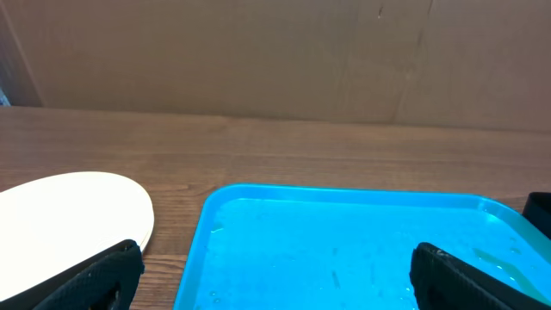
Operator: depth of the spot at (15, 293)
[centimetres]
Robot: The estimated depth of the spot at (15, 293) from the camera is 23.7cm.
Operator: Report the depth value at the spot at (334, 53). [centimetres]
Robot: In this image, the depth of the spot at (334, 53) is roughly 54.9cm.
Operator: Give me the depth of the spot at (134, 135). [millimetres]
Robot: In camera coordinates, the spot at (134, 135) has a depth of 499mm.
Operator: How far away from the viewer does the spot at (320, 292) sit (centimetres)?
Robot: From where the picture was taken, the spot at (320, 292) is about 26.1cm away.
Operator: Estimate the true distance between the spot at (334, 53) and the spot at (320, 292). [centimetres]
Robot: As the crow flies, the spot at (334, 53) to the spot at (320, 292) is 44.3cm.
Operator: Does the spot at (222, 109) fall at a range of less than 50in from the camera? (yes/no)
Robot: Yes.
